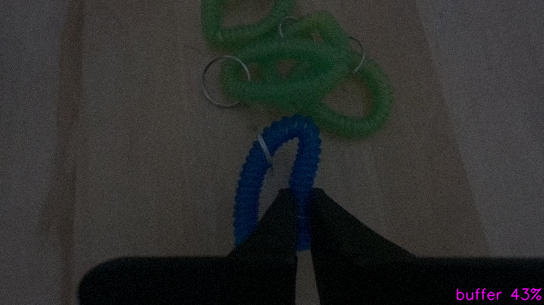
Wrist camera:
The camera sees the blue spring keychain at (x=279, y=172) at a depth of 13 cm.
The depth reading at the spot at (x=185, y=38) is 14 cm.
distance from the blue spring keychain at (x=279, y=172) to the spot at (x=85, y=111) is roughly 10 cm
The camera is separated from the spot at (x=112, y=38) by 14 cm.
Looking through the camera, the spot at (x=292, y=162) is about 13 cm away.
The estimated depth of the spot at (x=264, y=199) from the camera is 13 cm.
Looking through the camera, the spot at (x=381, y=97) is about 14 cm away.
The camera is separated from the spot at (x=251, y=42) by 14 cm.
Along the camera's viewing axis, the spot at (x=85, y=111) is 13 cm out.
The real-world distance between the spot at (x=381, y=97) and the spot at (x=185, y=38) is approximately 11 cm.
